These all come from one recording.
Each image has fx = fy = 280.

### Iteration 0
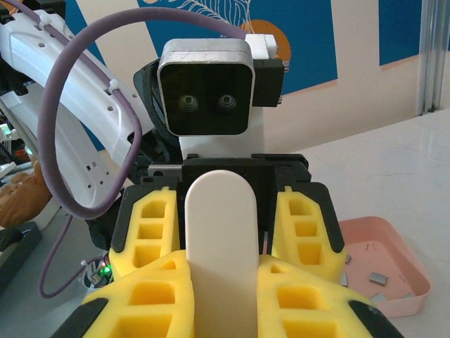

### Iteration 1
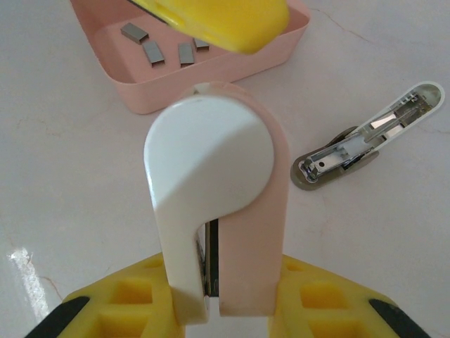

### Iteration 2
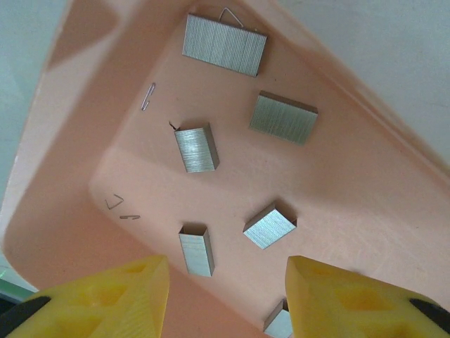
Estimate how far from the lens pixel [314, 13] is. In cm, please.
about 8.0 cm
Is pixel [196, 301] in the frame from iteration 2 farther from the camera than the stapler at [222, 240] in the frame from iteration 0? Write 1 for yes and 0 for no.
1
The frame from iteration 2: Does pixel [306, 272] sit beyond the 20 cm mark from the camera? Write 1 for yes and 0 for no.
0
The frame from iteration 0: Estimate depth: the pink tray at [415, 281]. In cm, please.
about 32.5 cm
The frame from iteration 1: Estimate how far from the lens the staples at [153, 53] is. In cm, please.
about 25.2 cm
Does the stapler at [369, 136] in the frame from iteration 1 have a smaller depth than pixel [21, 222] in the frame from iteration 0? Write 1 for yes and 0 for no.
1
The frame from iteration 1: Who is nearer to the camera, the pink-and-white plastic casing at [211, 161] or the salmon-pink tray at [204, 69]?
the pink-and-white plastic casing
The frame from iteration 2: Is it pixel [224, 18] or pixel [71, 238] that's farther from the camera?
pixel [71, 238]
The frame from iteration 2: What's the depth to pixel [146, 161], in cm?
about 12.1 cm
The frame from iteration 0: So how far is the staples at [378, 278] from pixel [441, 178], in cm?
about 25.6 cm
